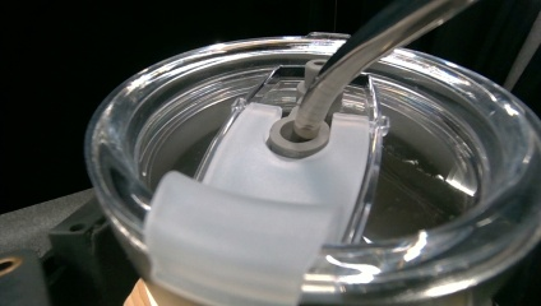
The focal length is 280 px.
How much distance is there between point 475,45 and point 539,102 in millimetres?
456

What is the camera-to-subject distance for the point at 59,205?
140.6cm

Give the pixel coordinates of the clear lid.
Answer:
[306,158]

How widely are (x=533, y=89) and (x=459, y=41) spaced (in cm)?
46.0

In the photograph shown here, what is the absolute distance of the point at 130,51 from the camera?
119.6 cm

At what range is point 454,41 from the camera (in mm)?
1529

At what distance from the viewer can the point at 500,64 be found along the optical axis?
158.9 cm

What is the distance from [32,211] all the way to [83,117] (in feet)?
1.880

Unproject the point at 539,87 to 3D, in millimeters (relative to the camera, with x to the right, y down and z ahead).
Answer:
(1435, -354, 1467)

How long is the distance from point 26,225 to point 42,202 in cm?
12.5

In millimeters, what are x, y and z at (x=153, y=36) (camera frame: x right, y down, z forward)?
(-508, -517, 1211)

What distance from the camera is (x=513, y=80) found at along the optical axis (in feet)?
5.150

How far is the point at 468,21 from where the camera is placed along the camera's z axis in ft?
4.874

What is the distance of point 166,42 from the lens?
1.249m

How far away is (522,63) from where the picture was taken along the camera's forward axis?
4.970 ft
